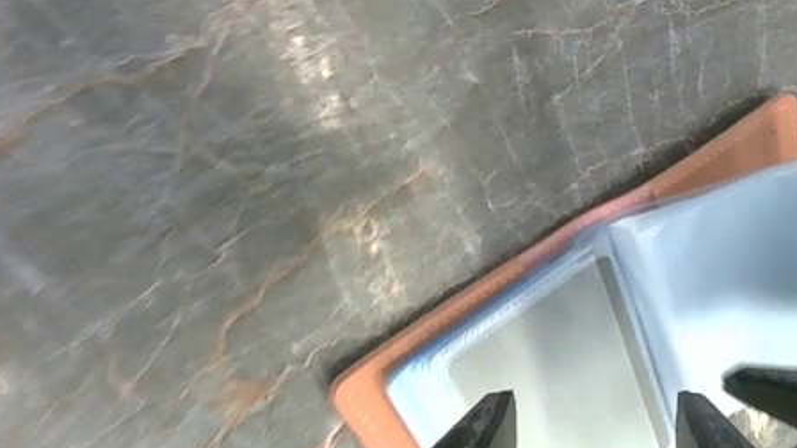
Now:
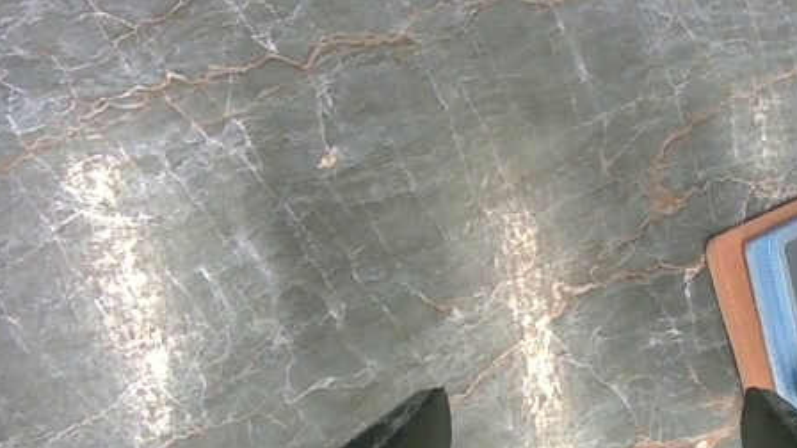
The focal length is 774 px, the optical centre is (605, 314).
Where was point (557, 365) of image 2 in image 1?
out of view
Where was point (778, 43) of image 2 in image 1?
[386, 138]
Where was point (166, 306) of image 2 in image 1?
out of view
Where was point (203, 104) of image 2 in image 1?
out of view
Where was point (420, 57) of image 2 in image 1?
out of view
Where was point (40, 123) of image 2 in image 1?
out of view
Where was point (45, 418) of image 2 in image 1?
out of view
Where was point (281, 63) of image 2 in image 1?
out of view
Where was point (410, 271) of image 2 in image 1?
out of view
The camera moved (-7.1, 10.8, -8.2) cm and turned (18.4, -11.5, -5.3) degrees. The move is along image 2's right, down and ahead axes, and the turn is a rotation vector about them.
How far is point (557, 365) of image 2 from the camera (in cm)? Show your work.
Match in image 1: out of view, so can't triangulate
Estimated depth: about 25.5 cm
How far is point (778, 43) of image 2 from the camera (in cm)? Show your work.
Match in image 1: (386, 138)
Lens distortion: small
Corrected for the turn = (386, 138) rotated by (-18.4, 11.5, 5.3) degrees = (556, 380)
Parallax in y = 380 - 43 = 337 px
Pixels from centre = 380 - 314 = 66 px
Depth = (focal length * move down - pixels from centre * move ahead) / parallax = (774 * 10.8 - 66 * (-8.2)) / 337 = (8359.2 - (-541.2)) / 337 = 8900.4 / 337 = 26.4 cm
